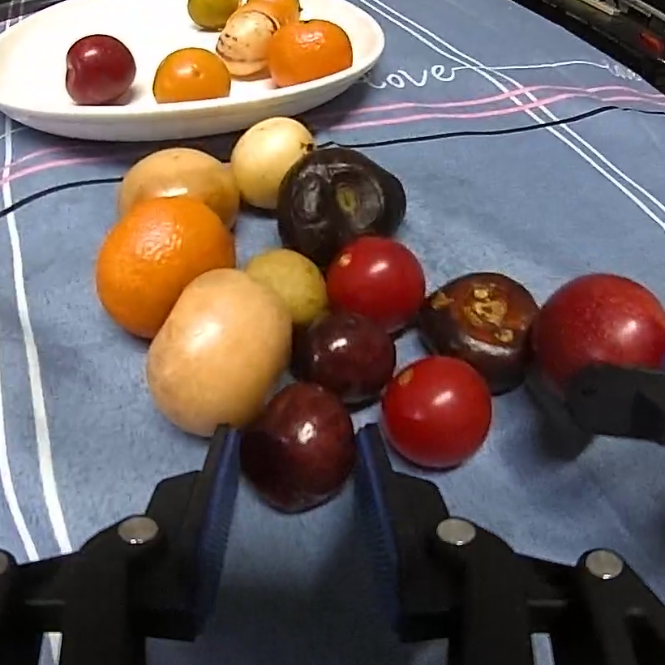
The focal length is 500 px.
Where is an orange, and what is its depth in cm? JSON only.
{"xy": [165, 242], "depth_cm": 13.7}
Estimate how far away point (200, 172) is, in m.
0.17
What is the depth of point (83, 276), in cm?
17.2
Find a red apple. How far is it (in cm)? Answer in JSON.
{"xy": [98, 63], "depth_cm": 21.7}
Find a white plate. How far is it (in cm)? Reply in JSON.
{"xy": [21, 67], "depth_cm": 26.1}
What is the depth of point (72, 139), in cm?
22.5
